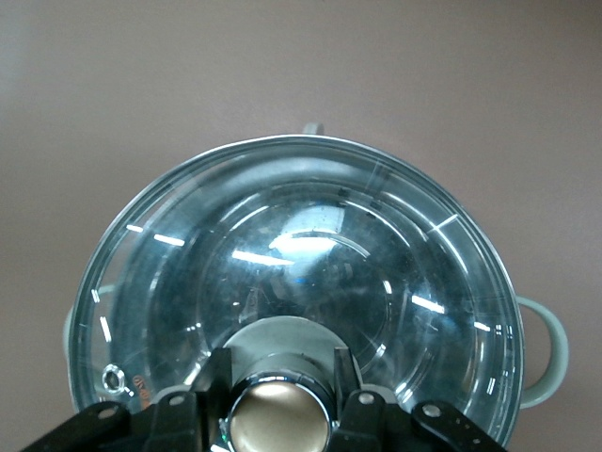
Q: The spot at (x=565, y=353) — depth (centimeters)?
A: Approx. 22.8 cm
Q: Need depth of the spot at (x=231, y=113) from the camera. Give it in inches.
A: Approx. 13.2 in
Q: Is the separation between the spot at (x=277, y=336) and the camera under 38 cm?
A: Yes
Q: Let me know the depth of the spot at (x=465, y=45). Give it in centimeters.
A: Approx. 32.0 cm
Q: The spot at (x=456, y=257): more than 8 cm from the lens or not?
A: Yes
